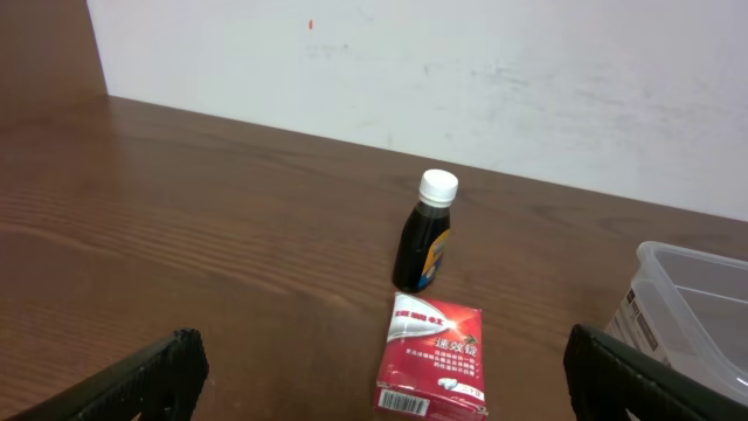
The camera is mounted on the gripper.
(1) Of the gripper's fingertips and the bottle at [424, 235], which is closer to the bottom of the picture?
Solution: The gripper's fingertips
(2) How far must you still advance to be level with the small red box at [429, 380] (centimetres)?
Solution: Roughly 9.6 centimetres
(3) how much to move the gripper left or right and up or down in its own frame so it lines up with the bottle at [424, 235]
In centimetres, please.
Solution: 4.0 centimetres to the right, then 8.8 centimetres down
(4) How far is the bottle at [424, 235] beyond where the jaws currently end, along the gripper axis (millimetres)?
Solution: Roughly 209 millimetres
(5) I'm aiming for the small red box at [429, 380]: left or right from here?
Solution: Right
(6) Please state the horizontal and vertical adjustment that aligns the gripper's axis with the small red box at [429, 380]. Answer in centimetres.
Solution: 3.3 centimetres to the right, then 12.7 centimetres down
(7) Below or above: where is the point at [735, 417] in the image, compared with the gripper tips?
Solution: Below
